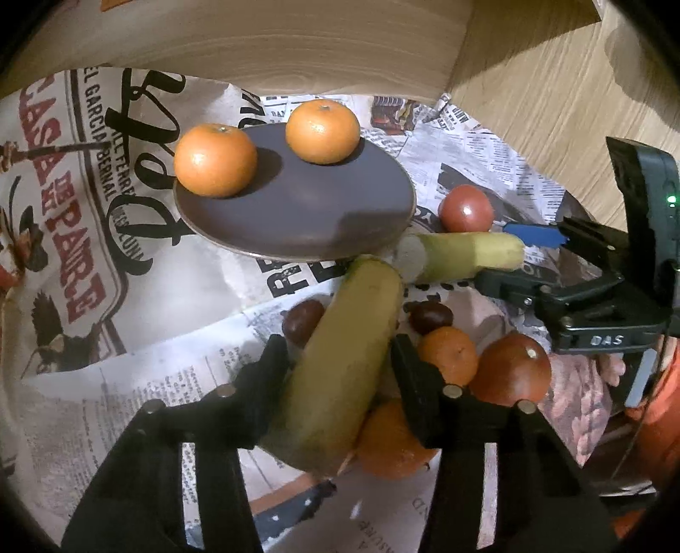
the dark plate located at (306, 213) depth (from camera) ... 18.6 centimetres
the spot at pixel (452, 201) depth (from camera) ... 19.2 centimetres
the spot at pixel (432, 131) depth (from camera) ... 38.3 centimetres
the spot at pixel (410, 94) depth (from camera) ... 35.3 centimetres
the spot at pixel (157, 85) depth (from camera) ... 13.5 centimetres
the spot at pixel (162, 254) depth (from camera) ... 14.7 centimetres
